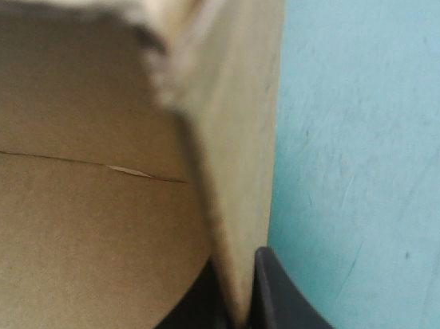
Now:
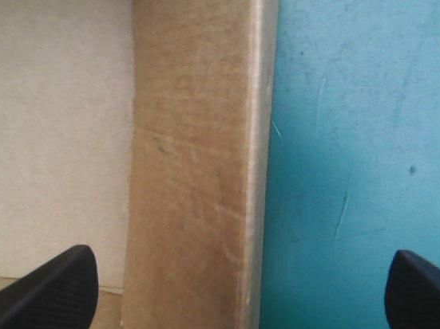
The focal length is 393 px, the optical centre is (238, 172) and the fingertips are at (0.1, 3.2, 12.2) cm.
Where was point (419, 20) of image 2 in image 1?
[426, 154]
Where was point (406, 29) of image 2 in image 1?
[416, 158]
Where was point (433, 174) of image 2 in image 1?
[422, 261]
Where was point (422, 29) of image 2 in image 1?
[428, 161]
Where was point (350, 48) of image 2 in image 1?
[375, 160]
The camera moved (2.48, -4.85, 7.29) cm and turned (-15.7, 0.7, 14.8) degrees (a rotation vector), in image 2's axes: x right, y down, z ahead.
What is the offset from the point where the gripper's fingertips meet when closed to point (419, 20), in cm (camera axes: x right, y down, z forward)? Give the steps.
In image 1: (426, 154)
Lens distortion: small
Without the rotation = (426, 154) rotated by (15.7, -0.7, -14.8) degrees = (407, -8)
Shift in y = -8 - 20 = -28 px
Pixels from centre = -8 - 172 = -180 px
Depth = (focal length × move down - pixels from centre × move ahead) / shift = (393 × (-4.85) - (-180) × 7.29) / (-28) = (-1906.05 - (-1312.2)) / (-28) = -593.85 / (-28) = 21.2 cm
Right of the camera ≈ 9.6 cm
Down from the camera ≈ -8.1 cm
Offset = (right, down, depth) - fingertips = (9.6, -8.1, 21.2) - (0.1, 3.2, 12.2) = (9.5, -11.3, 9.0) cm
If I closed now, would that point be between the fingertips? no
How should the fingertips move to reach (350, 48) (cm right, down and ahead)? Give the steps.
In image 1: (375, 160)
Lens distortion: small
Without the rotation = (375, 160) rotated by (15.7, -0.7, -14.8) degrees = (355, 13)
Shift in y = 13 - 48 = -35 px
Pixels from centre = 13 - 172 = -159 px
Depth = (focal length × move down - pixels from centre × move ahead) / shift = (393 × (-4.85) - (-159) × 7.29) / (-35) = (-1906.05 - (-1159.11)) / (-35) = -746.94 / (-35) = 21.3 cm
Right of the camera = (x - centre x) × depth / focal length = (350 - 238) × 21.3 / 393 = 6.1 cm
Down from the camera = (y - centre y) × depth / focal length = (48 - 172) × 21.3 / 393 = -6.7 cm
Offset = (right, down, depth) - fingertips = (6.1, -6.7, 21.3) - (0.1, 3.2, 12.2) = (6.0, -9.9, 9.1) cm
If I closed now, would that point be between the fingertips? no
